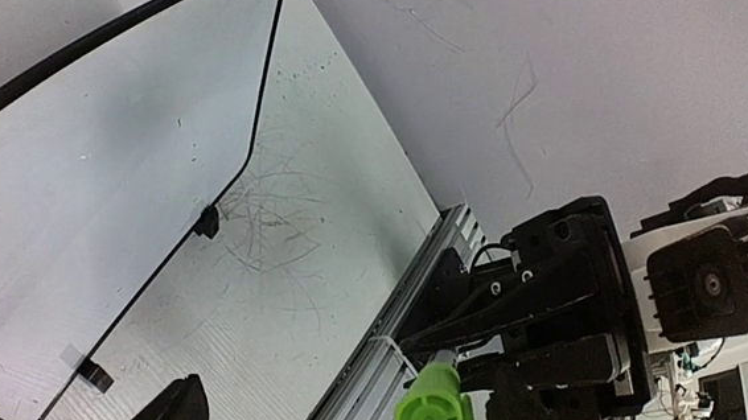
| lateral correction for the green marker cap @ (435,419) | right 0.029m |
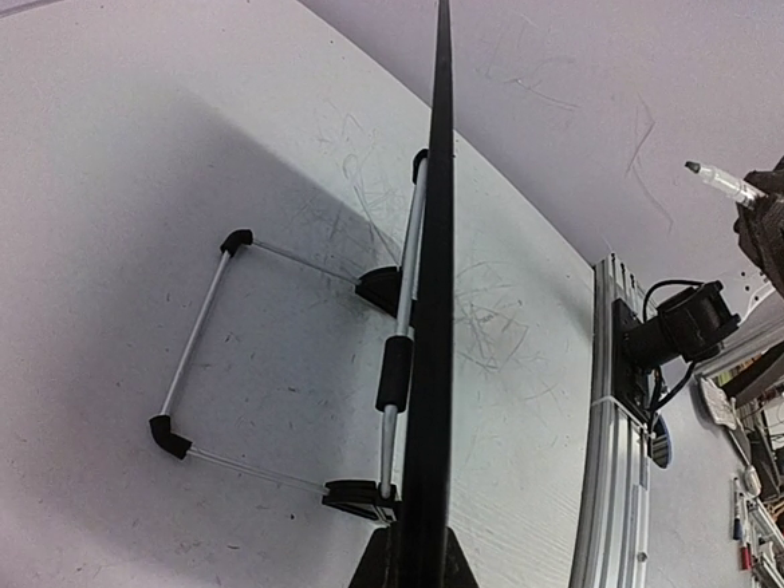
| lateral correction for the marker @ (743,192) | right 0.138m |
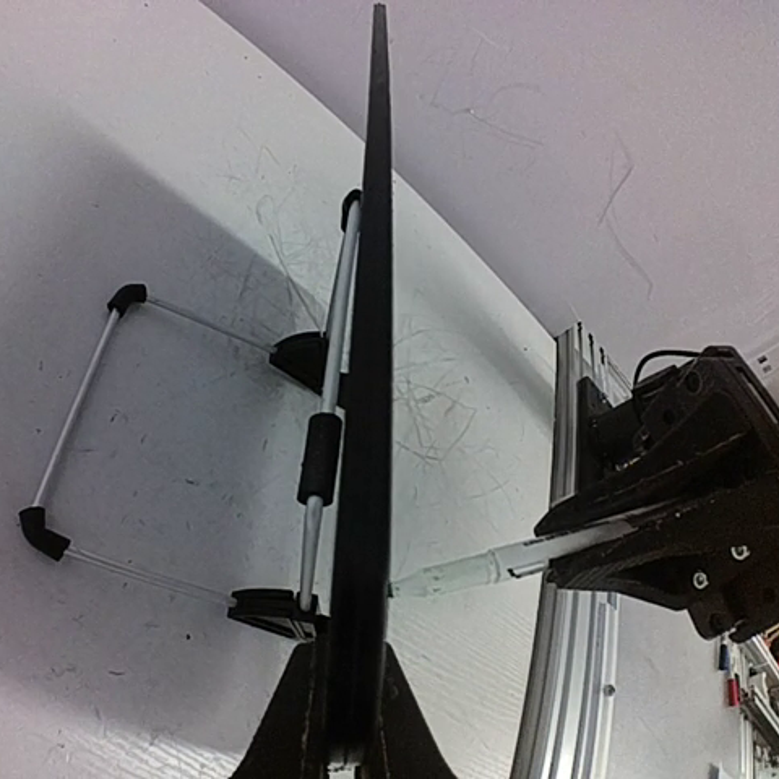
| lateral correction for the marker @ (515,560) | right 0.045m |
